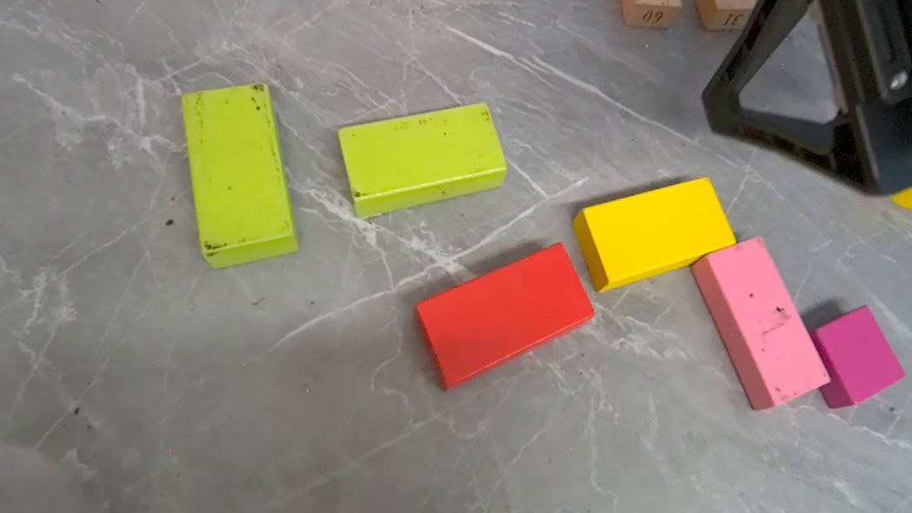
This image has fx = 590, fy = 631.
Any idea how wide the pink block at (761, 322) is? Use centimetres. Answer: 3.2
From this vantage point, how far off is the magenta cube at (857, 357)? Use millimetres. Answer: 236
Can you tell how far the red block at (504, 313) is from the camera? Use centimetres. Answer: 21.3
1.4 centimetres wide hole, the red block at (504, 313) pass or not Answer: Nope.
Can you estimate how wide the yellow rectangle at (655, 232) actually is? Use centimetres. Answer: 3.3
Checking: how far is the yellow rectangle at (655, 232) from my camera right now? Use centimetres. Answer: 23.8
